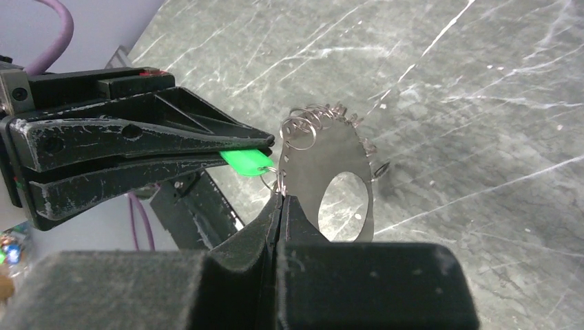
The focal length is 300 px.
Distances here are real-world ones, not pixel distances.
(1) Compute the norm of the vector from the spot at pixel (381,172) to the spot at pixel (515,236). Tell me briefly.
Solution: They're about 14.9 centimetres apart.
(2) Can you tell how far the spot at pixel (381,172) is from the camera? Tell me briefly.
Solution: Its depth is about 36.6 centimetres.
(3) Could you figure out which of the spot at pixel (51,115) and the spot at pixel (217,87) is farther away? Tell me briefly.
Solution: Looks like the spot at pixel (217,87).
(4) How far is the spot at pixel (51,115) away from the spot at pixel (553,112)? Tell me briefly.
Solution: Around 40.9 centimetres.
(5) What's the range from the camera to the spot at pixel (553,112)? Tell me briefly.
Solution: About 30.0 centimetres.
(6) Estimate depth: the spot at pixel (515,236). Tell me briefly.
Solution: I'd say 29.9 centimetres.
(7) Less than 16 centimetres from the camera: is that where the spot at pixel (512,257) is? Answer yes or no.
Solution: No
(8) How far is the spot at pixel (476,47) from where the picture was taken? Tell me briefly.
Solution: The spot at pixel (476,47) sits about 34.1 centimetres away.
